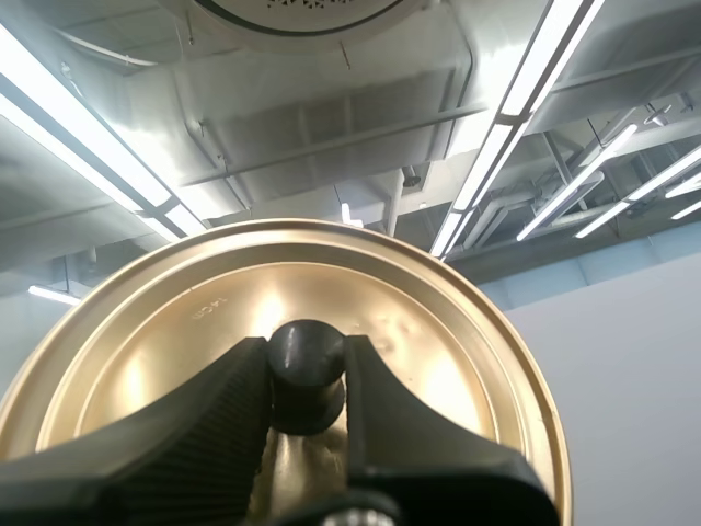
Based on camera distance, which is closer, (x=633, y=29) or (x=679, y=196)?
(x=633, y=29)

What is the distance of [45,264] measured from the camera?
285.7 cm

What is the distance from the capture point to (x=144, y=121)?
1.573 m

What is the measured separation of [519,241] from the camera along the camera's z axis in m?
4.708

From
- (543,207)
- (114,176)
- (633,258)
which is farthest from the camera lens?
(633,258)

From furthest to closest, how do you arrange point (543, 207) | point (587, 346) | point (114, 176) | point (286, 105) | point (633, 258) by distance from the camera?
point (633, 258) > point (543, 207) > point (286, 105) > point (114, 176) > point (587, 346)

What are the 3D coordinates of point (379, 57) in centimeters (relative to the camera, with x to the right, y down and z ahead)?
(7.9, -76.4, 159.0)

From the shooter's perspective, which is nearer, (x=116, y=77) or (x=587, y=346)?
(x=587, y=346)

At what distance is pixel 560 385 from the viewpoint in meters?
0.493

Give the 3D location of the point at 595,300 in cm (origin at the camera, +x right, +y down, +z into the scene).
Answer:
(28.8, 4.8, 51.4)

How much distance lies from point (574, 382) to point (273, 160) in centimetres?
168.2

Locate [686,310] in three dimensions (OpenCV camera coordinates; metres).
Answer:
(0.396, 0.060, 0.509)

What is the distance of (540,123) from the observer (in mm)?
2262

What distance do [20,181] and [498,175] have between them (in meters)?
3.020

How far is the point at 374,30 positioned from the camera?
1175 mm

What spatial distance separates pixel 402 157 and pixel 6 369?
3.155 m

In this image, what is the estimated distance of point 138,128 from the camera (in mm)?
1570

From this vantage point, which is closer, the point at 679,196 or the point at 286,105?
the point at 286,105

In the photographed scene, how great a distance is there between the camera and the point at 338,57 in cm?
156.1

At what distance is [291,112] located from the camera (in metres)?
1.682

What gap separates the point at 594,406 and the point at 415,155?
188.9cm

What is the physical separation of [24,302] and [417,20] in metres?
3.363

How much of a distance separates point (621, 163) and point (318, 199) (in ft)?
11.136
